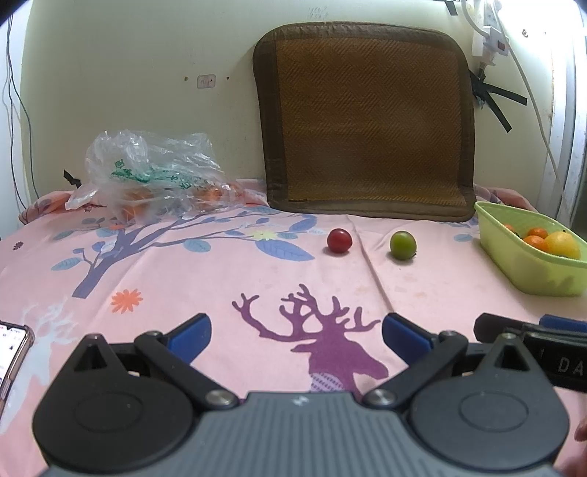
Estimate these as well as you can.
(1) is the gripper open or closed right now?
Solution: it's open
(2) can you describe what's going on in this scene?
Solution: a table is covered with a pink cloth printed with trees and a deer, and a couple of small round fruits sit out on it. there's a green container with orange and yellow fruit on the right, a crumpled clear plastic bag at the back left, and part of a phone-like device at the left edge. a brown mesh panel with a dark frame stands behind the table, and black gripper parts fill the bottom of the view.
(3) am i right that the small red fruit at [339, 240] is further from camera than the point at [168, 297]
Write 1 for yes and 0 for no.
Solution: 1
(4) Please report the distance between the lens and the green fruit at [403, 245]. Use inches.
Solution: 10.5
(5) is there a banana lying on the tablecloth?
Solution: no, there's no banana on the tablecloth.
